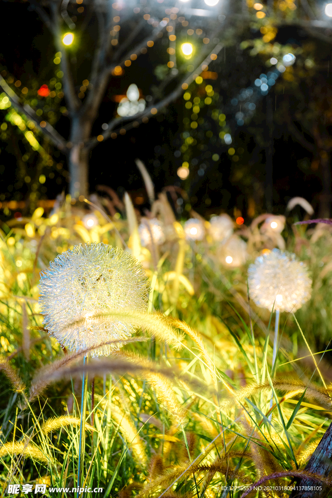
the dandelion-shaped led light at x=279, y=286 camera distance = 1567mm
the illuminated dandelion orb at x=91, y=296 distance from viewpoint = 1105mm
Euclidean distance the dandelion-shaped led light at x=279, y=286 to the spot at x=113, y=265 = 675mm
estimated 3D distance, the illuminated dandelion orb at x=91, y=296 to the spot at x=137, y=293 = 118mm
